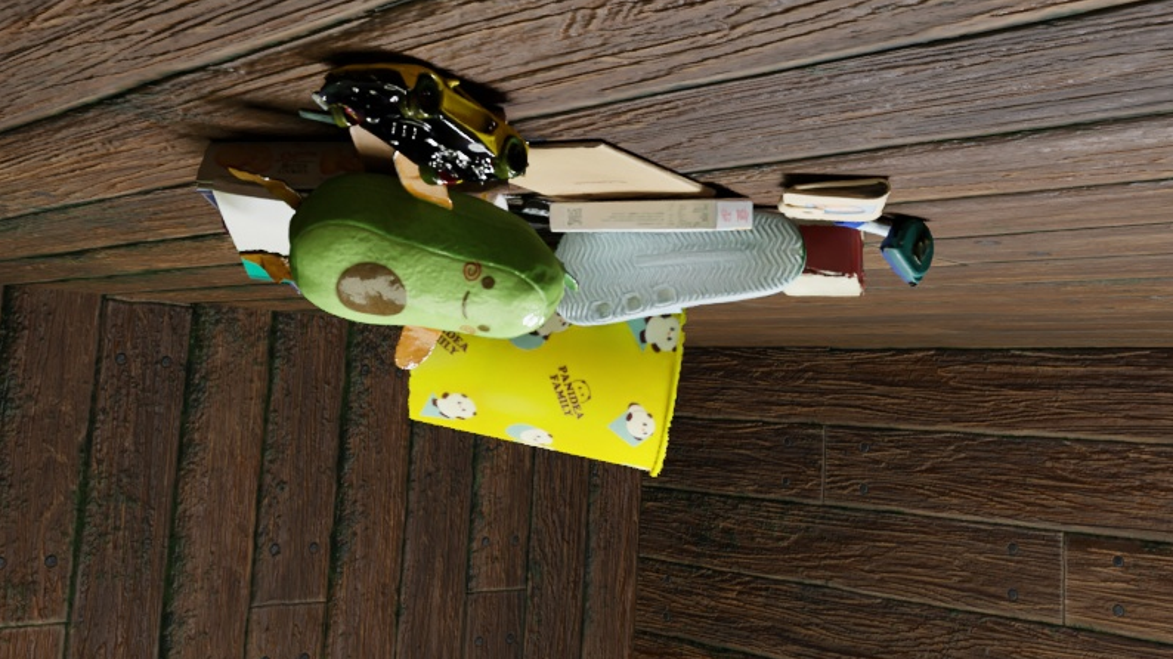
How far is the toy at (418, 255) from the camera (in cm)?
94.0
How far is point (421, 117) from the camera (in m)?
0.785
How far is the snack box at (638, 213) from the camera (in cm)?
117.1
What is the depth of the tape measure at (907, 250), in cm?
123.9
